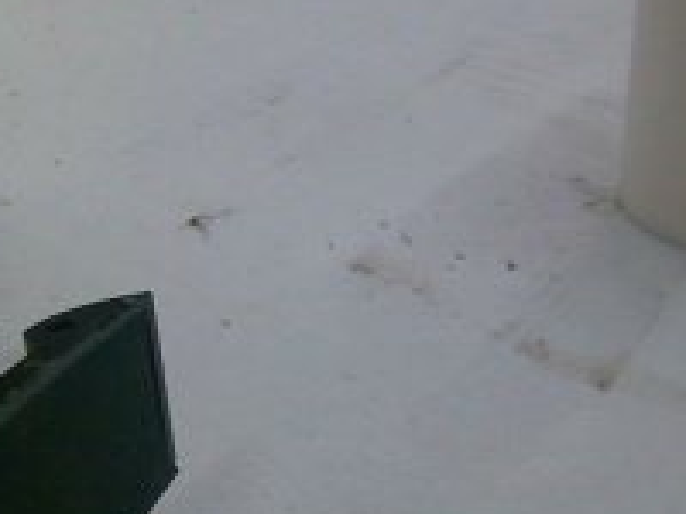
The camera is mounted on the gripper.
Query: Estimate, in the real 3D scene, the distance from the surface at column 464, row 186 to the surface at column 478, row 361. A rough figure will do.
Result: Roughly 7 cm.
Query: Estimate, in the real 3D scene, the distance from the surface at column 485, row 364 to the surface at column 571, row 286. A rough figure will do.
Result: Roughly 4 cm.
Query: Estimate, in the real 3D scene, the distance from the surface at column 166, row 77 to the surface at column 252, row 200. A rough figure will do.
Result: Roughly 9 cm.
Query: I'm trying to figure out how much farther back the surface at column 252, row 200 is than the surface at column 485, row 364. Any idea? A rough figure will do.
Result: Close to 6 cm.
Query: Is the surface at column 464, row 186 less than 10 cm out from the lens?
Result: No
Query: which is nearer, the surface at column 166, row 77 or the surface at column 571, row 286
Result: Going with the surface at column 571, row 286.
